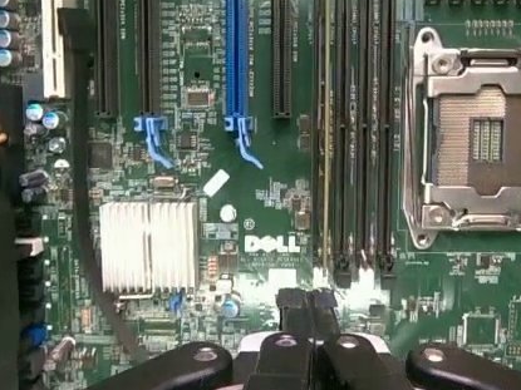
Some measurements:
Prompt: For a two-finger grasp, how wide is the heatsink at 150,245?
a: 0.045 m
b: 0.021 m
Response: a

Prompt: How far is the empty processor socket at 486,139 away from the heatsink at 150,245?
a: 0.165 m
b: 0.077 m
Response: a

